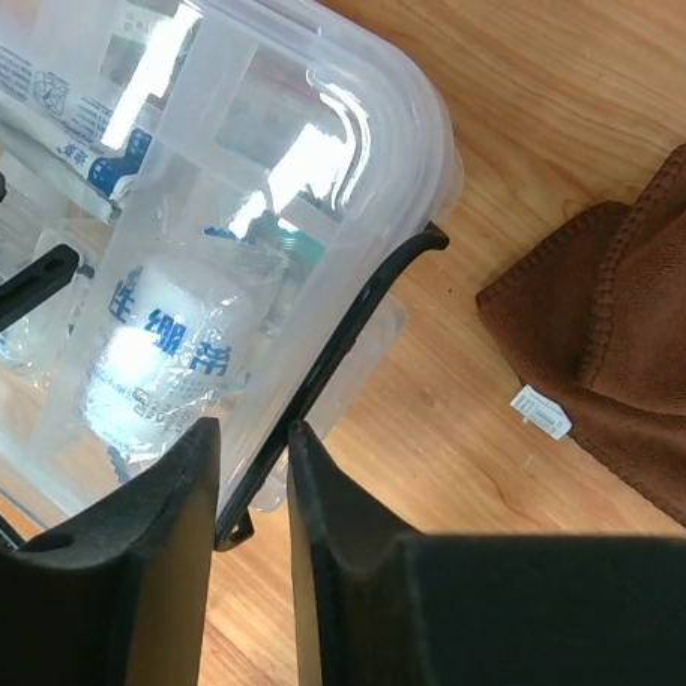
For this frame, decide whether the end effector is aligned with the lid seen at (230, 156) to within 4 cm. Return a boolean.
False
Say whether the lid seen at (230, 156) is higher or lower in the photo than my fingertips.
Higher
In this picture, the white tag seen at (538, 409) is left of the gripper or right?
right
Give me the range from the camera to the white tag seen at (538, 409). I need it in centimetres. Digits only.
24.1
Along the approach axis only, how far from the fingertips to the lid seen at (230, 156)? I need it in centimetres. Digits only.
4.6
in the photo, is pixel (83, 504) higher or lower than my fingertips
Lower
